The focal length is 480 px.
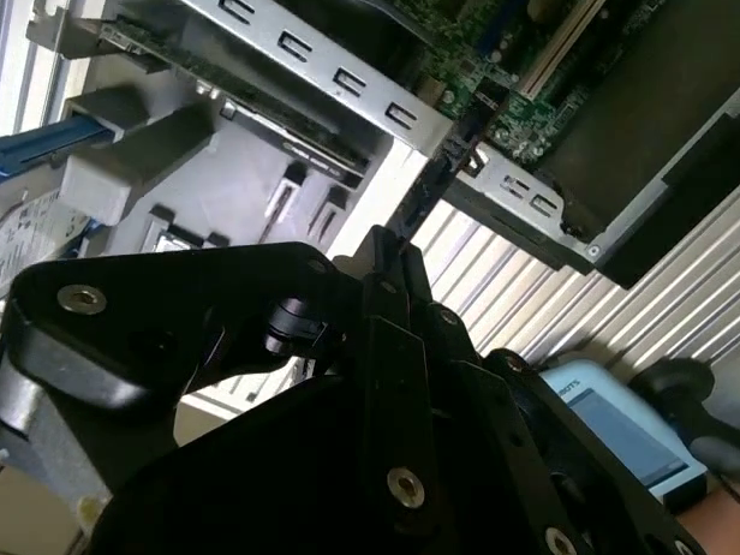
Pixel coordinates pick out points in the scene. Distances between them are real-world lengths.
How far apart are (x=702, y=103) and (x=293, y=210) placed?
0.865 ft

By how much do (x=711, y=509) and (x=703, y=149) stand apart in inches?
26.25

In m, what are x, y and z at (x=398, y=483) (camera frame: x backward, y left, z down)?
(-0.062, -0.004, 0.027)

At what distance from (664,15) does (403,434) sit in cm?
33.3

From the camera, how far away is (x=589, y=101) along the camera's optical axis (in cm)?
31.8

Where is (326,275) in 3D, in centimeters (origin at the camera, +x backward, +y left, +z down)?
(-11.0, 1.0, 0.0)

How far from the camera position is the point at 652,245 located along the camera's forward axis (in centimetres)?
20.1

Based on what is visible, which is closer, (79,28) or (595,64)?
(79,28)

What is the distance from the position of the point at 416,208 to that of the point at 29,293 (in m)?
0.108

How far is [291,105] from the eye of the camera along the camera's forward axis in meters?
0.337

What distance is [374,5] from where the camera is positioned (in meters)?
0.170

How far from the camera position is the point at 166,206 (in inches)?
14.56

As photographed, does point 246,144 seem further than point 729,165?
Yes

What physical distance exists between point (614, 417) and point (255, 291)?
45.0 centimetres

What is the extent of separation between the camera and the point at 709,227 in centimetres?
37.7

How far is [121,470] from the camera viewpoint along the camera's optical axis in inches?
2.44

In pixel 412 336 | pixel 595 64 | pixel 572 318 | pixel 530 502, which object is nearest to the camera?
pixel 530 502

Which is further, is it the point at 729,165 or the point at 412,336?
the point at 729,165

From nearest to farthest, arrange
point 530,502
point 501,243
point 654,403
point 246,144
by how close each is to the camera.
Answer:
point 530,502
point 246,144
point 501,243
point 654,403

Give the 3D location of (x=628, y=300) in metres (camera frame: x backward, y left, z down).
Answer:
(-0.415, -0.228, 0.021)

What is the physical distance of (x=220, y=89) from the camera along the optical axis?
0.843 feet

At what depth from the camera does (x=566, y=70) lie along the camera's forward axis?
1.009 ft

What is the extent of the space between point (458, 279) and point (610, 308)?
5.53 inches
